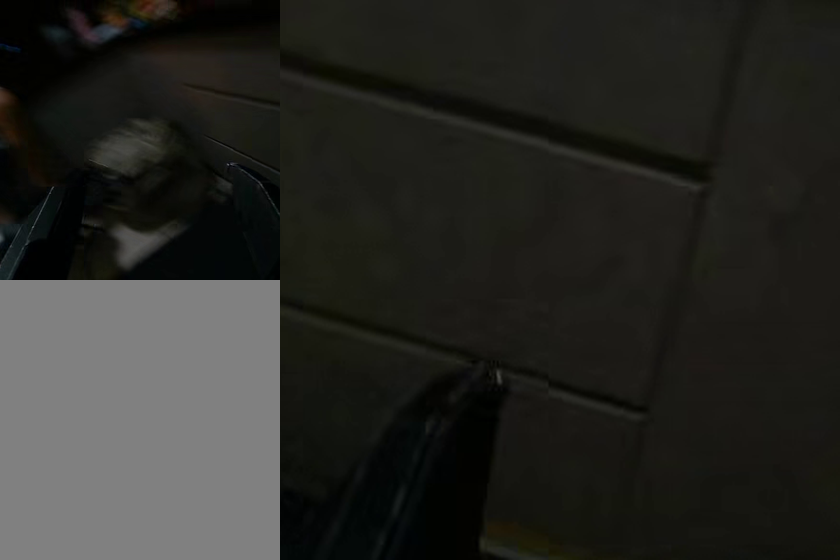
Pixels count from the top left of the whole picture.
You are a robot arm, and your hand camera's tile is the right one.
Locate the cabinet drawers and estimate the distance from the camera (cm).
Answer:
(422, 213), 65.1 cm

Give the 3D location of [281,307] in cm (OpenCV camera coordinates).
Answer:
(-25.7, 2.5, 77.2)

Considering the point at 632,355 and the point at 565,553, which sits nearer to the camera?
the point at 632,355

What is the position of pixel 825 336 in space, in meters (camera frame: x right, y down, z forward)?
(0.211, 0.045, 0.596)

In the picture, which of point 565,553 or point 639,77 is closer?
point 639,77

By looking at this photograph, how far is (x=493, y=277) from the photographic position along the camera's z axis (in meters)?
0.667

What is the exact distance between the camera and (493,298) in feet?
2.233

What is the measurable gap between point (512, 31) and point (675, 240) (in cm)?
19.1

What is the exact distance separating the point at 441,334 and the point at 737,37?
1.258 ft

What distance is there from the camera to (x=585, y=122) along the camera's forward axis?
55.7 cm

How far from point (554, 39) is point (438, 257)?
226 millimetres

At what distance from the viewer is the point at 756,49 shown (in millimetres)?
487

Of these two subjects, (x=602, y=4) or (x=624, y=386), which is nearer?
(x=602, y=4)

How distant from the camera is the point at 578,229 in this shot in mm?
611

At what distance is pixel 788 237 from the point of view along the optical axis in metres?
0.556

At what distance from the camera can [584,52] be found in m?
0.527

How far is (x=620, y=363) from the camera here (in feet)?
2.234

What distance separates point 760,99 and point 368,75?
11.25 inches
